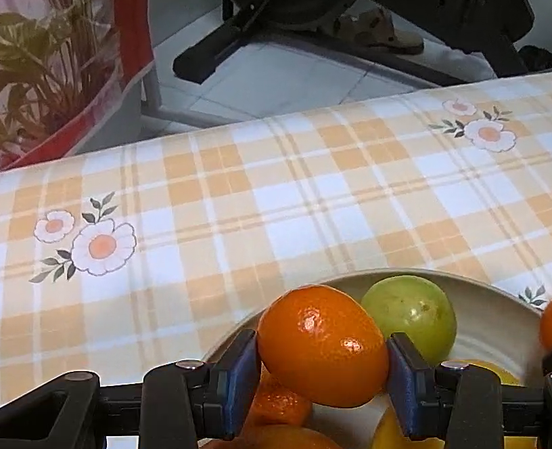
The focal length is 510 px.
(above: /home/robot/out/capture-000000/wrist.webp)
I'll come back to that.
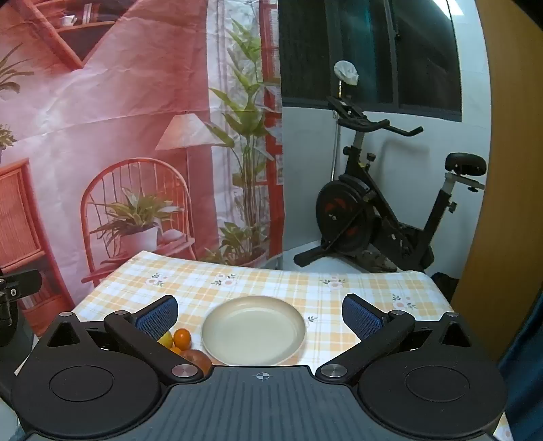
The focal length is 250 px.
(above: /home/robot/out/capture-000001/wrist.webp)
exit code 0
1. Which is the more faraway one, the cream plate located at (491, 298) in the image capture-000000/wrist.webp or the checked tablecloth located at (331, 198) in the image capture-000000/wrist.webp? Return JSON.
{"result": "checked tablecloth"}
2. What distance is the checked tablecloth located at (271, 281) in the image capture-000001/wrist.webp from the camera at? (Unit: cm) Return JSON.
{"result_cm": 64.0}
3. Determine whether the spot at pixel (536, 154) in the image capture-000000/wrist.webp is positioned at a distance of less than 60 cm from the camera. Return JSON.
{"result": true}
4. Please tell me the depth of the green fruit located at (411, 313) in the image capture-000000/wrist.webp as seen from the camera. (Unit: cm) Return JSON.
{"result_cm": 18.7}
